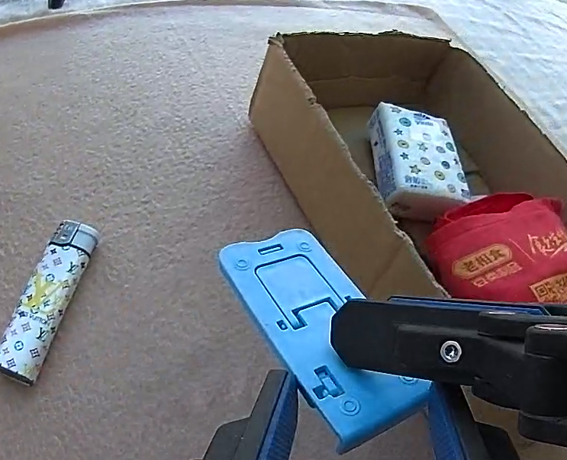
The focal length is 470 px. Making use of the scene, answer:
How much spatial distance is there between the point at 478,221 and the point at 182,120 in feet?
0.635

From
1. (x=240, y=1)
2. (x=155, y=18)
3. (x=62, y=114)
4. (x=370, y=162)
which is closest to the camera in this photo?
(x=62, y=114)

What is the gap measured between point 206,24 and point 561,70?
1.726 feet

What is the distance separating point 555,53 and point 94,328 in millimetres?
748

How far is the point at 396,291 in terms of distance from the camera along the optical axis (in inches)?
8.23

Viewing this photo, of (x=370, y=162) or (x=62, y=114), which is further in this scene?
(x=370, y=162)

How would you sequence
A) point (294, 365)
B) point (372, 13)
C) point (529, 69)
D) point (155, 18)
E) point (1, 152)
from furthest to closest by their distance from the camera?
1. point (529, 69)
2. point (372, 13)
3. point (155, 18)
4. point (1, 152)
5. point (294, 365)

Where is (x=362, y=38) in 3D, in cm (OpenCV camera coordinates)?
(5.0, -13.0, 29.8)

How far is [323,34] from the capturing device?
280mm

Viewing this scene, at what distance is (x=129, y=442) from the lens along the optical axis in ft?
0.580

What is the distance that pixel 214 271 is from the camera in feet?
0.778

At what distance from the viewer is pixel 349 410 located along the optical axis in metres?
0.116

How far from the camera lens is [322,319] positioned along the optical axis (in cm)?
13.8

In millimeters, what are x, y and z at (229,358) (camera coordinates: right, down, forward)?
(-26, 59, 211)

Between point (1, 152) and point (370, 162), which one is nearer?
point (1, 152)

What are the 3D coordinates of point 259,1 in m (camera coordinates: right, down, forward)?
(-0.030, -0.220, 0.418)

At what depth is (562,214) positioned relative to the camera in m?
0.288

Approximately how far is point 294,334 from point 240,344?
0.091 m

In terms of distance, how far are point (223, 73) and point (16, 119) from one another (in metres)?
0.154

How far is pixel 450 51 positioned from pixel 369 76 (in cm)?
7.4

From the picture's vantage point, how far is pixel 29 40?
0.310 meters

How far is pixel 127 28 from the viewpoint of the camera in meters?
0.344

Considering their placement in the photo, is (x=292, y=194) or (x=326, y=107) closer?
(x=292, y=194)
